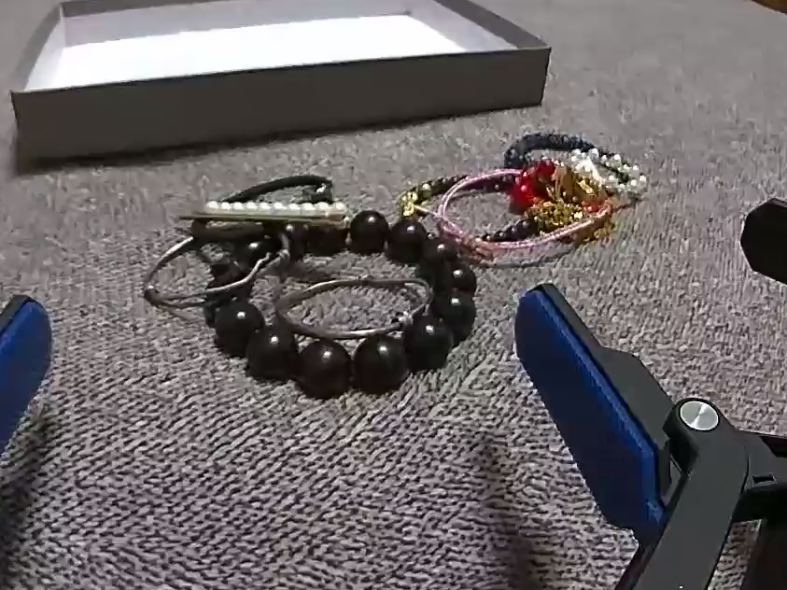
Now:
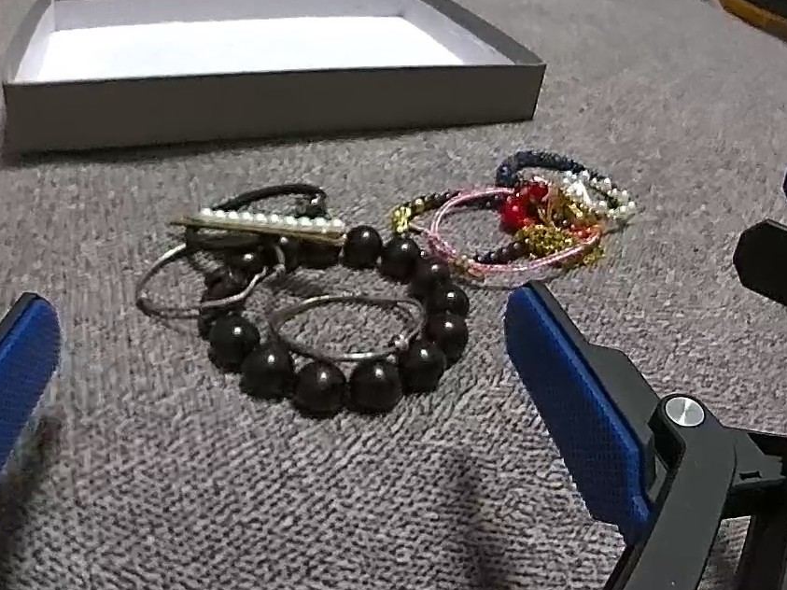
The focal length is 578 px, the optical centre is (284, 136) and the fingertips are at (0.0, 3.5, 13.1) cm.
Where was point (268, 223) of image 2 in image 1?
[272, 210]
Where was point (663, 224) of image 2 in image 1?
[677, 196]
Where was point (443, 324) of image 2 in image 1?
[450, 301]
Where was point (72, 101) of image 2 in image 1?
[80, 105]
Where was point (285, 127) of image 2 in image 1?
[293, 124]
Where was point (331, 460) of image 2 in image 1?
[335, 438]
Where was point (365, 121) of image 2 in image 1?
[372, 115]
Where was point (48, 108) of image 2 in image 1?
[56, 114]
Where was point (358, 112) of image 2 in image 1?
[365, 105]
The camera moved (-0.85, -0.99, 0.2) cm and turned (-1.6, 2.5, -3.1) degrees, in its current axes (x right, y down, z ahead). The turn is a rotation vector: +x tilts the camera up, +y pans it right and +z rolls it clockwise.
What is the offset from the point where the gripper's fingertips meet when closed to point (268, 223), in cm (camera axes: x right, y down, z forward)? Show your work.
In image 1: (272, 210)
Lens distortion: small
Corrected for the turn = (272, 210) rotated by (1.6, -2.5, 3.1) degrees = (243, 192)
Disparity in y = 192 - 223 = -31 px
Pixels from centre = 192 - 136 = 56 px
Depth = (focal length * move down - pixels from centre * move ahead) / disparity = (578 * (-0.99) - 56 * 0.2) / (-31) = (-572.22 - 11.2) / (-31) = -583.42 / (-31) = 18.8 cm
Right of the camera = (x - centre x) * depth / focal length = (268 - 284) * 18.8 / 578 = -0.5 cm
Down from the camera = (y - centre y) * depth / focal length = (223 - 136) * 18.8 / 578 = 2.8 cm
Offset = (right, down, depth) - fingertips = (-0.5, 2.8, 18.8) - (0.0, 3.5, 13.1) = (-0.5, -0.7, 5.7) cm
Would closing now pinch that exact spot? no
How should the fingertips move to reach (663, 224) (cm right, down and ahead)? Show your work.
In image 1: (677, 196)
Lens distortion: large, but it mostly cancels out here
Corrected for the turn = (677, 196) rotated by (1.6, -2.5, 3.1) degrees = (637, 198)
Disparity in x = 637 - 663 = -26 px
Pixels from centre = 637 - 284 = 353 px
Depth = (focal length * move right - pixels from centre * move ahead) / disparity = (578 * (-0.85) - 353 * 0.2) / (-26) = (-491.3 - 70.6) / (-26) = -561.9 / (-26) = 21.6 cm
Right of the camera ~ 17.0 cm
Down from the camera ~ 3.9 cm
Offset = (right, down, depth) - fingertips = (17.0, 3.9, 21.6) - (0.0, 3.5, 13.1) = (17.0, 0.4, 8.5) cm
Would closing now pinch that exact spot? no
